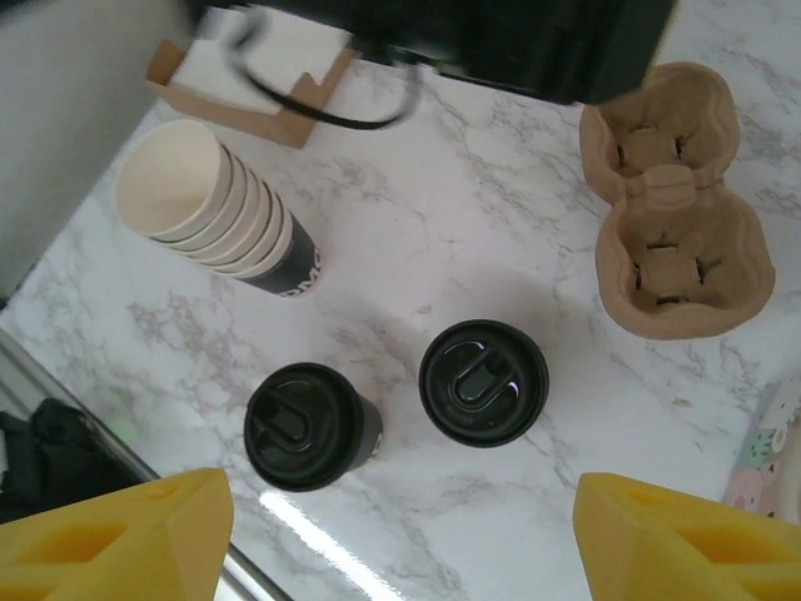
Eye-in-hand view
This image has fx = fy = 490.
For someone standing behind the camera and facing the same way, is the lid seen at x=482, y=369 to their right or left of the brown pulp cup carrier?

left

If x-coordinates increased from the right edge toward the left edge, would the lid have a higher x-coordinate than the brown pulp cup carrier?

yes

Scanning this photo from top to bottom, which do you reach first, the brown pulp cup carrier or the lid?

the brown pulp cup carrier

